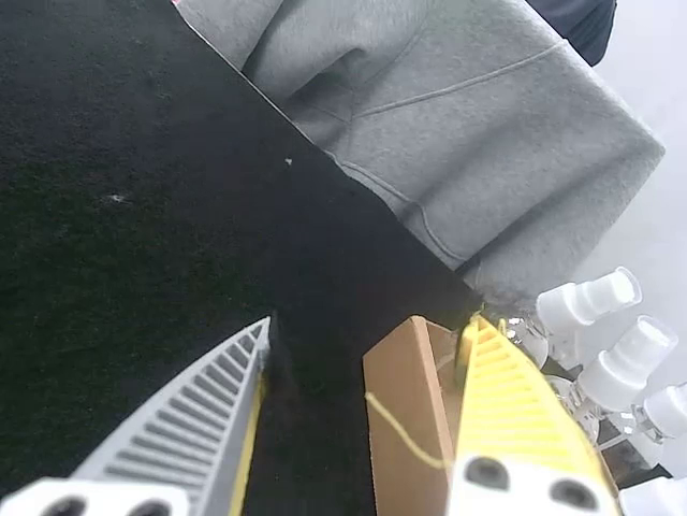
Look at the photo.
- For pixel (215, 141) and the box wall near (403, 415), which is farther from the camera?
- Pixel (215, 141)
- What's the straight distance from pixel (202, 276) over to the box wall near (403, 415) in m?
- Approximately 0.137 metres
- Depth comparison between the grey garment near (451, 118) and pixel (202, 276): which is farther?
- The grey garment near (451, 118)
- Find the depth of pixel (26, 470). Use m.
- Approximately 0.174 metres
